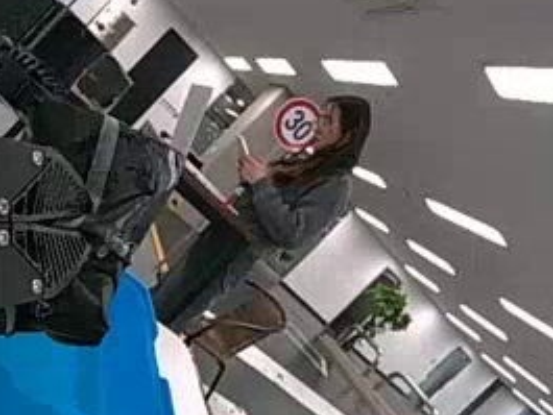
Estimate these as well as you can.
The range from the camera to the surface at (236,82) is 723.5 centimetres.
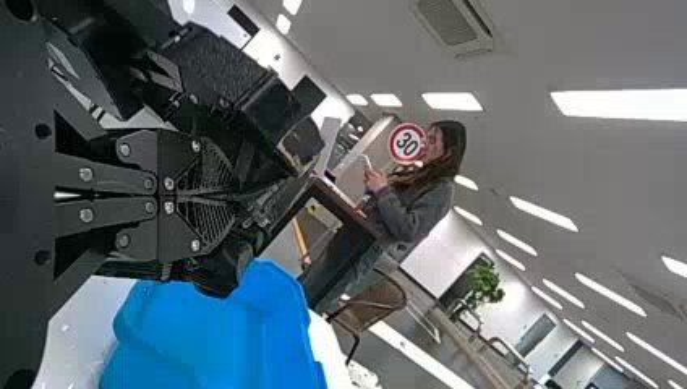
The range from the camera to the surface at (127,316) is 27.0 centimetres.
